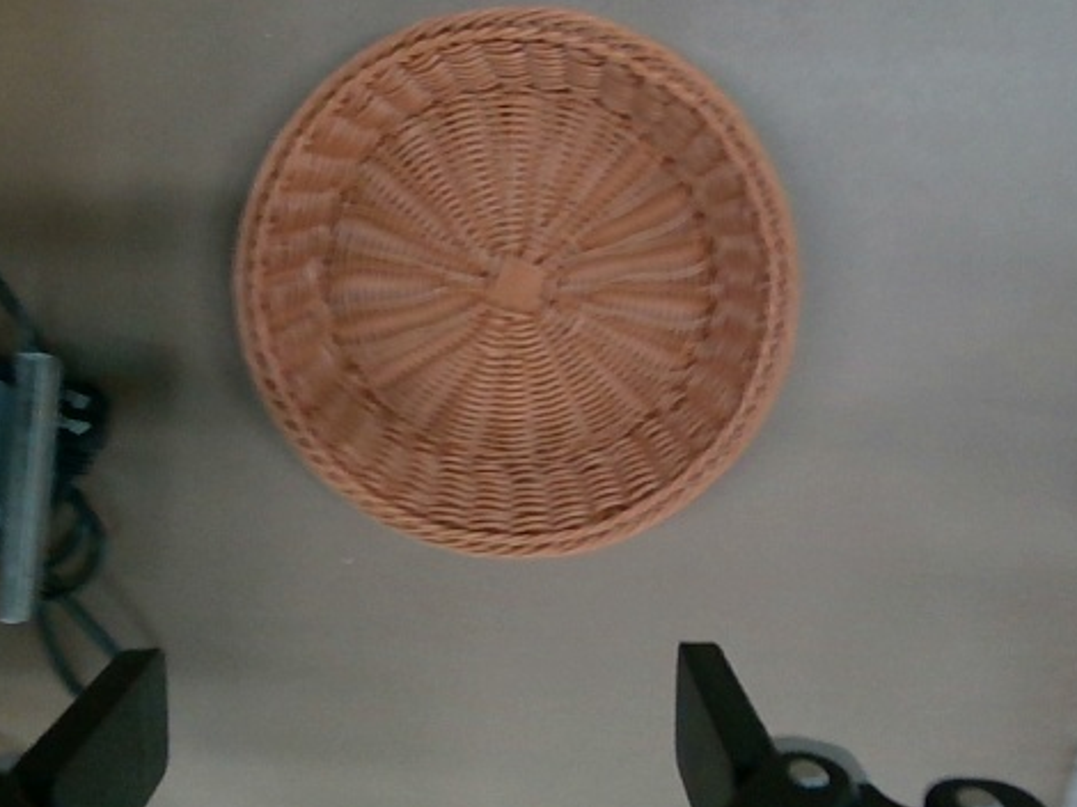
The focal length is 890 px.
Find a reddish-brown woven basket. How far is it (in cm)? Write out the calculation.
Location: (519, 292)
Endpoints: (234, 283), (796, 283)
Size in the image = 796 - 234 = 562 px
Real size: about 29.3 cm
Distance from the camera = focal length * real size / size in the image = 890 * 29.3 / 562 = 46.4 cm
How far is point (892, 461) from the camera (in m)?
0.542
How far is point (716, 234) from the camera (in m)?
0.494
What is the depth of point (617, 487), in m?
0.508
